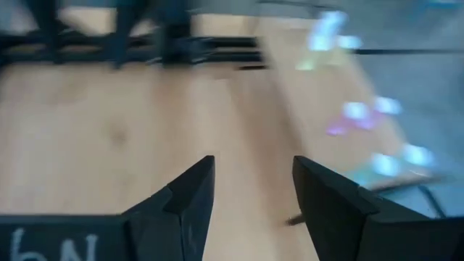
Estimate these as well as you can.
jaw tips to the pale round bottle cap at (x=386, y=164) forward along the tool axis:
17 centimeters.
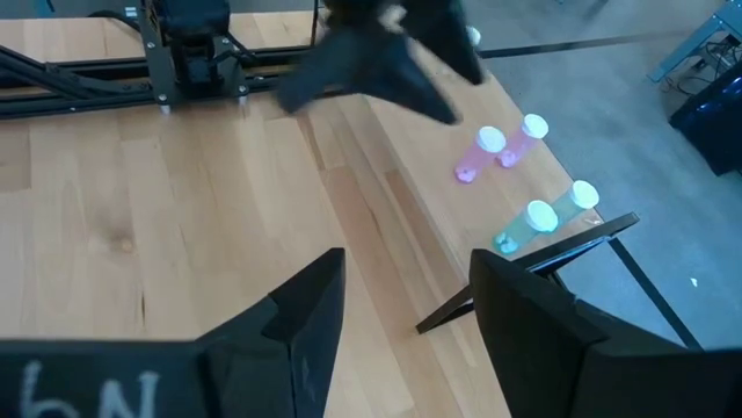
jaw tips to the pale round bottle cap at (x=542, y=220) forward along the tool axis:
20 centimeters.
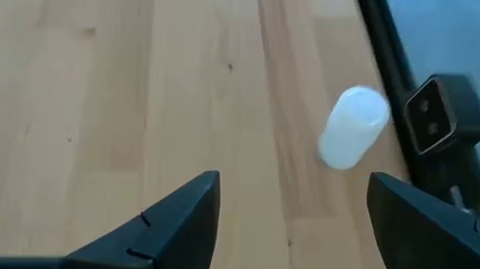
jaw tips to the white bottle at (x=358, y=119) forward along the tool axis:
11 centimeters.
